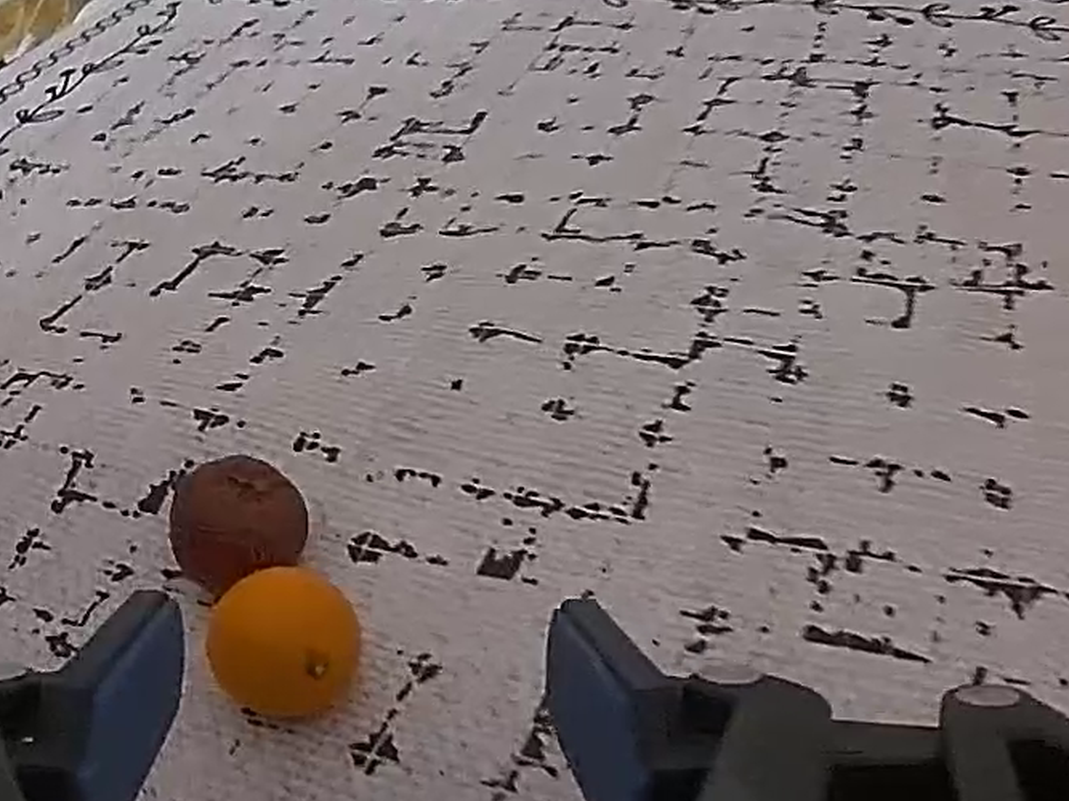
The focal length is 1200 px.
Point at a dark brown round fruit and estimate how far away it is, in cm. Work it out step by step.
Position in the image: (233, 523)
Edges: (171, 546), (298, 493)
Size in pixels = sqrt((298 - 171)**2 + (546 - 493)**2) = 138 px
Actual size ~ 2.5 cm
Distance from the camera = focal length * actual size / size in pixels = 1200 * 2.5 / 138 = 21.7 cm
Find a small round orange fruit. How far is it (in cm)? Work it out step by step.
Position in the image: (287, 638)
Edges: (282, 567), (282, 718)
Size in pixels = 718 - 567 = 151 px
Actual size ~ 2.4 cm
Distance from the camera = focal length * actual size / size in pixels = 1200 * 2.4 / 151 = 19.1 cm
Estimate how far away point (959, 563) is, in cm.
18.4
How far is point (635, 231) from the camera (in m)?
0.28
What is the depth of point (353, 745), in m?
0.18
